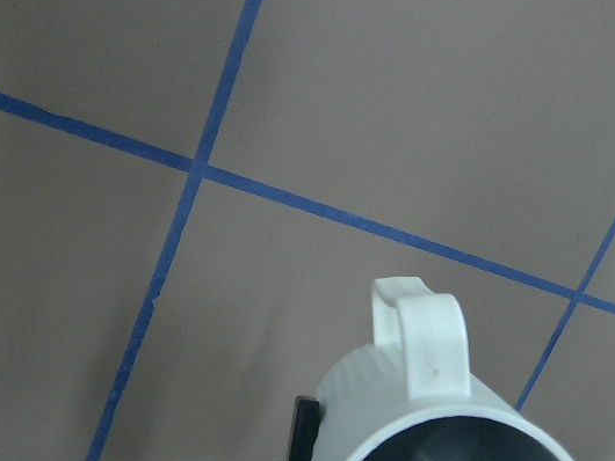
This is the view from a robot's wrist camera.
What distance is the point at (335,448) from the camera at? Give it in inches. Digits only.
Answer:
6.4
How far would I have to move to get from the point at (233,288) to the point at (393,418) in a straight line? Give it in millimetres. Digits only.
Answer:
271
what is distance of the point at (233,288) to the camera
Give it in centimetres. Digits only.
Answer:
40.8
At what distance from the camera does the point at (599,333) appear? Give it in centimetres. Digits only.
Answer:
55.6
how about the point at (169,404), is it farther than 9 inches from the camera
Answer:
yes
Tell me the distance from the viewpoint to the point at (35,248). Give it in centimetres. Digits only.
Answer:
35.3
